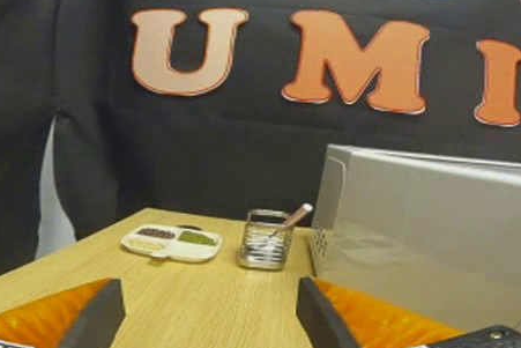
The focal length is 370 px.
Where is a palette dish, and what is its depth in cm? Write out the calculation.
Location: (164, 242)
Edge pixels: (123, 237), (218, 248)
Size in pixels = √((218 − 123)² + (248 − 237)²) = 96 px
Actual size ≈ 17.1 cm
Distance = focal length × actual size ÷ size in pixels = 370 × 17.1 ÷ 96 = 65.9 cm
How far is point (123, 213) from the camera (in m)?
1.099
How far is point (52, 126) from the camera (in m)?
1.106
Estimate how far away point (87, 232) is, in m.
1.115
